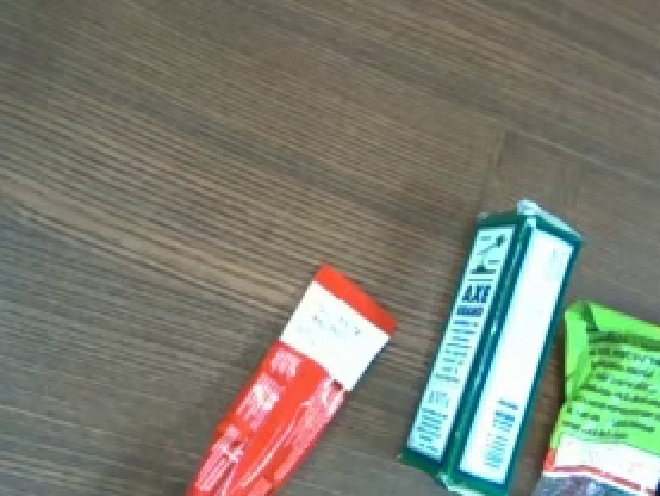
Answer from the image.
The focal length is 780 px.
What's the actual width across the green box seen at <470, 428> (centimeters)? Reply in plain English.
I'd estimate 3.5 cm.
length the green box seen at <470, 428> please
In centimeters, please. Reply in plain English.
That's around 9.7 cm.
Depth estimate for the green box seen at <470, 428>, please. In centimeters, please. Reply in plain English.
About 24.9 cm.
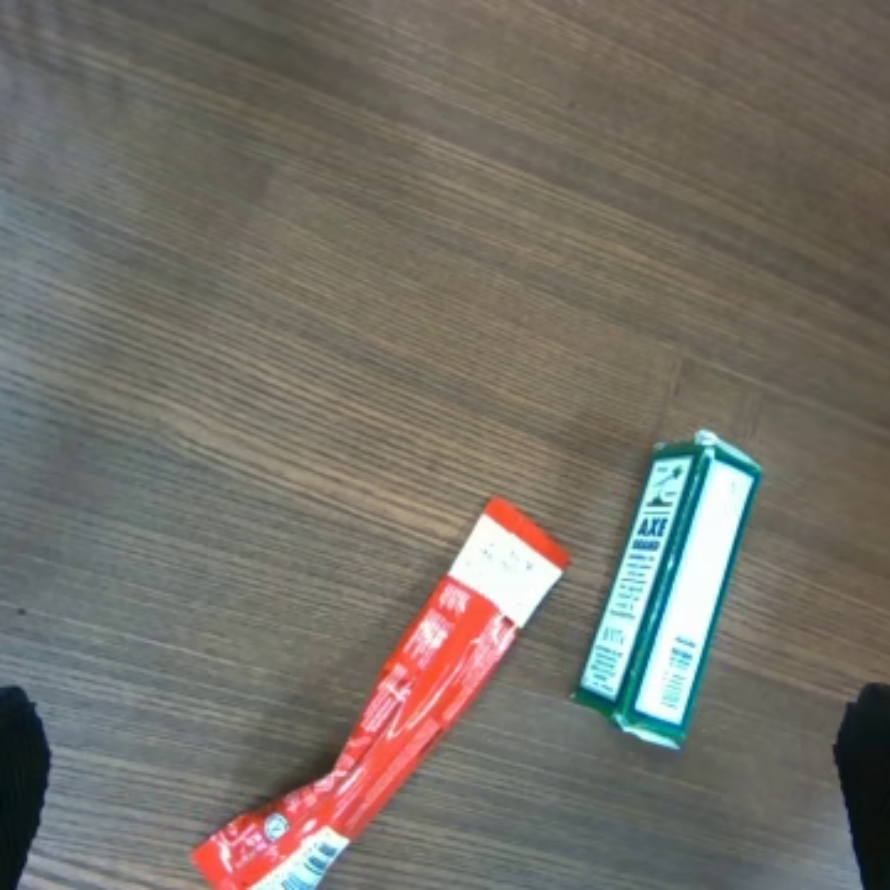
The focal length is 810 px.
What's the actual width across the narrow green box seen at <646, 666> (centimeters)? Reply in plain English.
I'd estimate 3.5 cm.
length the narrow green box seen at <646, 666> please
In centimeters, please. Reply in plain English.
That's around 9.9 cm.
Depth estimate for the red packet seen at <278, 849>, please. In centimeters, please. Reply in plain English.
About 23.8 cm.
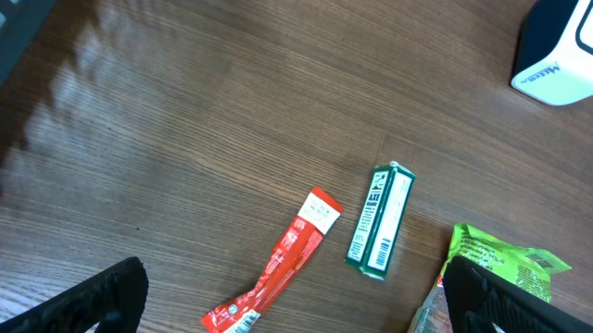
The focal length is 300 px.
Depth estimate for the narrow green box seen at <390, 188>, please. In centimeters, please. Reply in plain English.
About 26.3 cm.
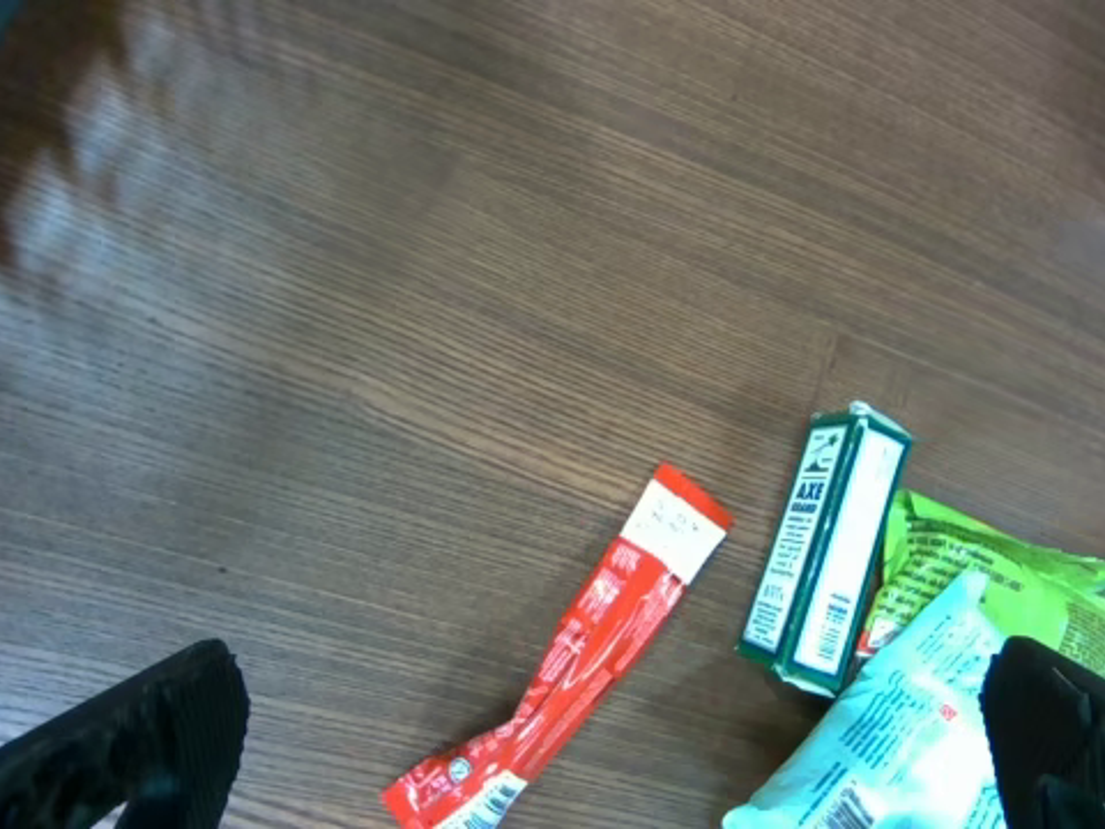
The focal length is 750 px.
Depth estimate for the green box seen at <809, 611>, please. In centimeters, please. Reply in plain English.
About 24.9 cm.
